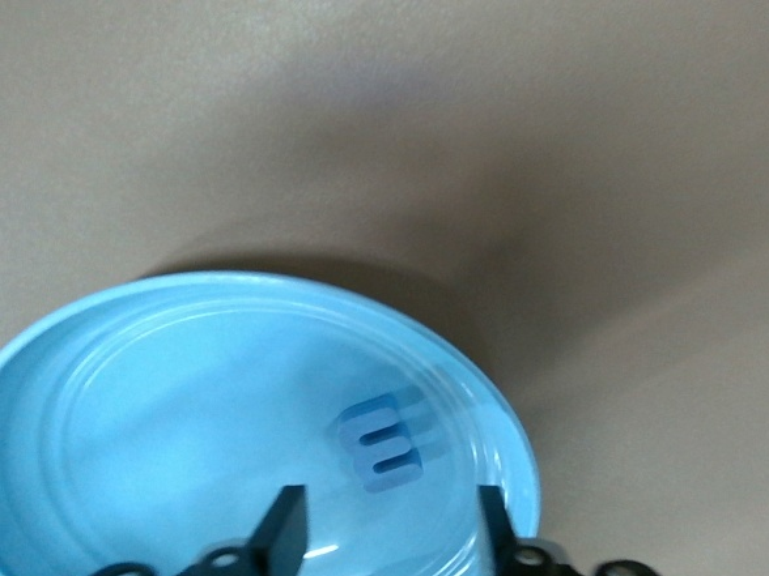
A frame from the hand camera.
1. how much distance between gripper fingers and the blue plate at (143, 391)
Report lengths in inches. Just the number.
3.6
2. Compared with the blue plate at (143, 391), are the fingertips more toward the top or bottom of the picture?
bottom
